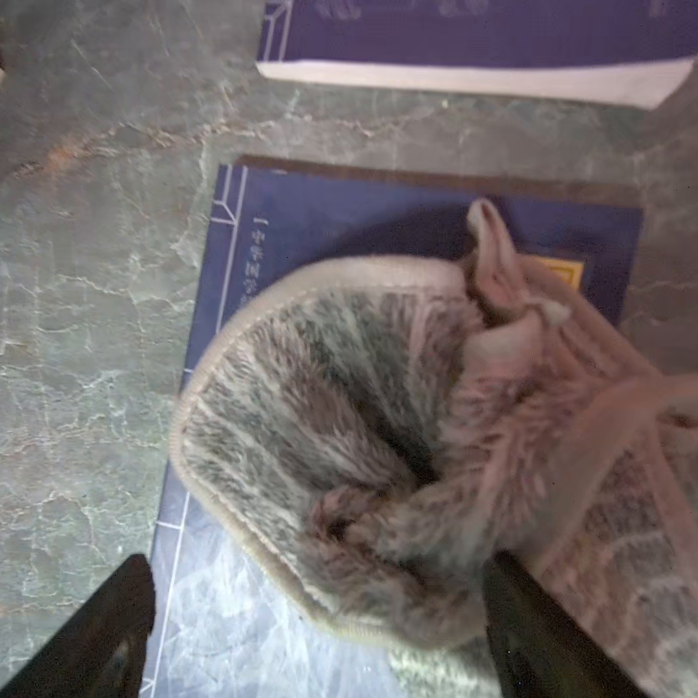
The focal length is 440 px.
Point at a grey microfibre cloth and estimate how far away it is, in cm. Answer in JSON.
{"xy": [421, 415], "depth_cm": 11.9}
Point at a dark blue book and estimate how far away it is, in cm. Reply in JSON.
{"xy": [589, 27], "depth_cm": 12.3}
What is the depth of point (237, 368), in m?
0.134
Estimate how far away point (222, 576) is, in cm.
15.7
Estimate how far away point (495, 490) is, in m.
0.096
